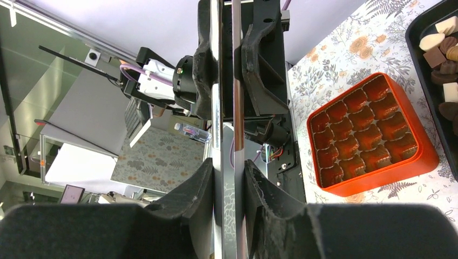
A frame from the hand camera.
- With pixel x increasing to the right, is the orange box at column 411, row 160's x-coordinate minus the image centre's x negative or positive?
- Positive.
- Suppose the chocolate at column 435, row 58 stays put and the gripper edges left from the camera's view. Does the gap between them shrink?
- No.
